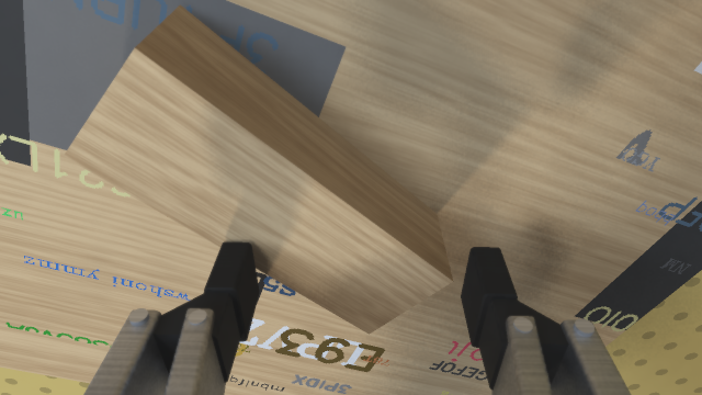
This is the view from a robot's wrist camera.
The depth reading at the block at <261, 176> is 12.7 cm.
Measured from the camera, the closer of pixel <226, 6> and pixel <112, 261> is pixel <226, 6>.
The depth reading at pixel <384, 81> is 14.8 cm.
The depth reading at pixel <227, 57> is 13.4 cm.
